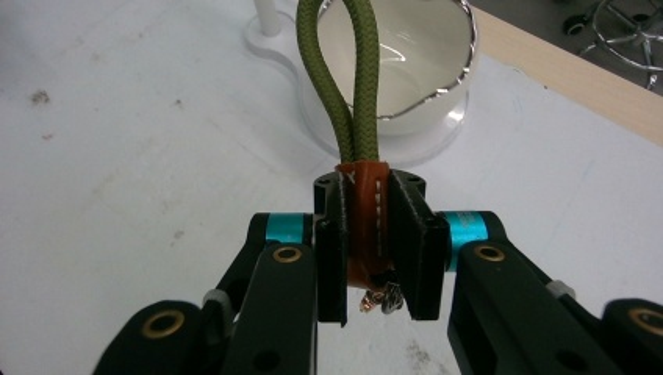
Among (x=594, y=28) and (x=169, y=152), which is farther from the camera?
(x=594, y=28)

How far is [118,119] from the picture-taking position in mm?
350

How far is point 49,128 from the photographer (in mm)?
350

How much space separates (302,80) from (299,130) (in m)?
0.052

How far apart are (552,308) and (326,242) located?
4.5 cm

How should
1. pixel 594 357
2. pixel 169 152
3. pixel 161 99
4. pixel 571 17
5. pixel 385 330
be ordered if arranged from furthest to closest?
pixel 571 17, pixel 161 99, pixel 169 152, pixel 385 330, pixel 594 357

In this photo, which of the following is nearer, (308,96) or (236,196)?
(236,196)

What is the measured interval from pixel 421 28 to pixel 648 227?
0.260 m

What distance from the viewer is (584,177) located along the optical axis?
310 mm

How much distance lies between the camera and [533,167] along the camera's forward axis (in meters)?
0.315

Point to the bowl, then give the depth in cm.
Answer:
(407, 64), 32.8 cm

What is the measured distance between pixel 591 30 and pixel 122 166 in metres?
1.511

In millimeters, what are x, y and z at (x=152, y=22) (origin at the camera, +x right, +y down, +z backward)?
(-210, -196, -399)

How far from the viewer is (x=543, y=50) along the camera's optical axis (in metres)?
0.385

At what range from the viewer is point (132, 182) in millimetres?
323

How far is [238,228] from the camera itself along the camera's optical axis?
302 millimetres

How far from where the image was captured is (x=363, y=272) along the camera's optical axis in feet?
0.325

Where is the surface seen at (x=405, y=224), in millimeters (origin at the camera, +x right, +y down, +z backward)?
(19, 9, -86)
